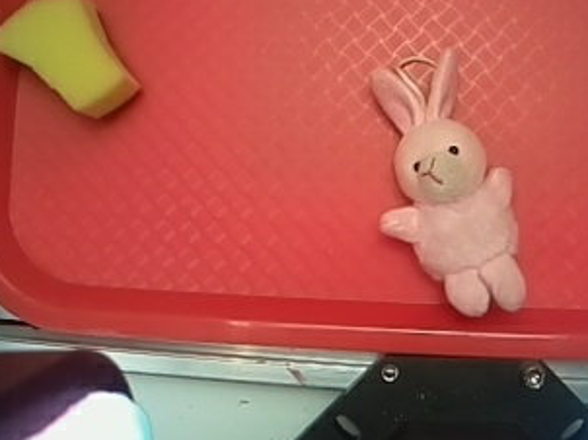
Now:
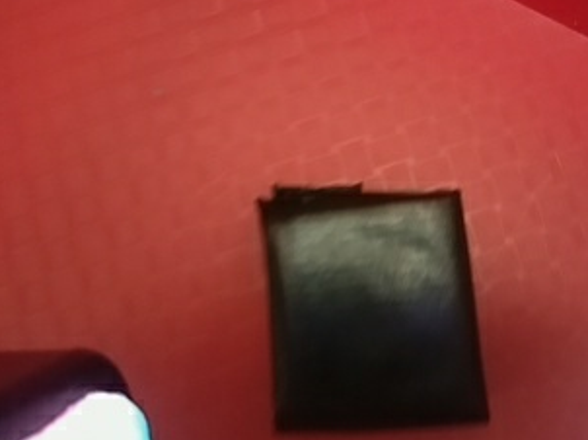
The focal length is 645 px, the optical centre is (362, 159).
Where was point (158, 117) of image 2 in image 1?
out of view
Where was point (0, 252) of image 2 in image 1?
out of view
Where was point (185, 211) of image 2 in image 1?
out of view
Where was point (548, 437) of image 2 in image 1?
out of view
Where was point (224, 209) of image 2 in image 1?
out of view
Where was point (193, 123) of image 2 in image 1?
out of view
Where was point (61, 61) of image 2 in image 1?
out of view
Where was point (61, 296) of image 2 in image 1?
out of view
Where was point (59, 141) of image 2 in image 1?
out of view
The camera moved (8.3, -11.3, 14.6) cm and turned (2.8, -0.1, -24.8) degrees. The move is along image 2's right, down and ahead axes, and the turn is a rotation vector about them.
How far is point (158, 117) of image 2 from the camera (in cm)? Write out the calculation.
In image 1: out of view, so can't triangulate
Estimated depth ≈ 16.2 cm
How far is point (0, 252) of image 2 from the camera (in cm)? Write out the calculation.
In image 1: out of view, so can't triangulate
Estimated depth ≈ 15.7 cm
